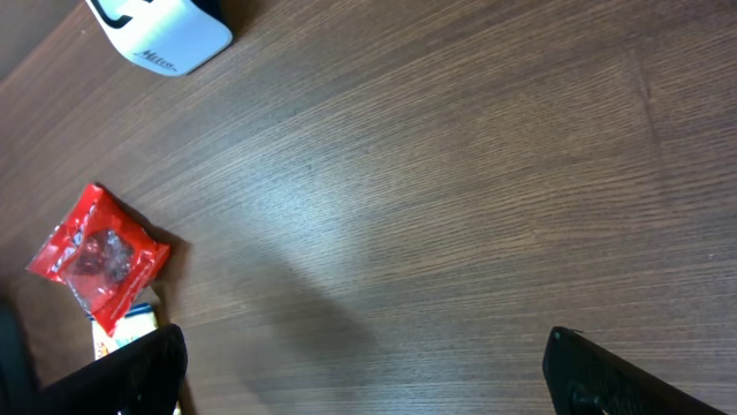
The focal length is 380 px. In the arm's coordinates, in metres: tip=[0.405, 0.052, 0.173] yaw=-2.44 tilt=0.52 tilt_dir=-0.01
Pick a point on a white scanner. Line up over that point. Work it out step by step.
White scanner: pixel (167, 34)
Going straight down, the gripper lands at: (470, 233)
Gap right in the picture ≈ -0.233 m
Gap up in the picture ≈ 0.151 m
Picture right, in the arm's axes = (cos(yaw), sin(yaw)) = (cos(-2.44), sin(-2.44)) = (-0.764, -0.645)
Picture up, in the arm's axes = (-sin(yaw), cos(yaw)) = (0.645, -0.764)
Move = gap right · picture right + gap up · picture up = -0.233 · (-0.764, -0.645) + 0.151 · (0.645, -0.764) = (0.275, 0.035) m
New position = tip + move = (0.405, 0.052) + (0.275, 0.035) = (0.680, 0.087) m
Length of the move = √(0.275² + 0.035²) = 0.277 m
Lined up before the move (within 0.02 m)? 0.277 ≥ 0.02, so no
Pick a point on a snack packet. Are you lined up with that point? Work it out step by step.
Snack packet: pixel (100, 257)
Going straight down, the gripper lands at: (470, 233)
Gap right in the picture ≈ -0.384 m
Gap up in the picture ≈ -0.051 m
Picture right, in the arm's axes = (cos(yaw), sin(yaw)) = (cos(-2.44), sin(-2.44)) = (-0.764, -0.645)
Picture up, in the arm's axes = (-sin(yaw), cos(yaw)) = (0.645, -0.764)
Move = gap right · picture right + gap up · picture up = -0.384 · (-0.764, -0.645) + (-0.051) · (0.645, -0.764) = (0.260, 0.287) m
New position = tip + move = (0.405, 0.052) + (0.260, 0.287) = (0.665, 0.339) m
Length of the move = √(0.260² + 0.287²) = 0.387 m
Lined up (within 0.02 m)? 0.387 ≥ 0.02, so no
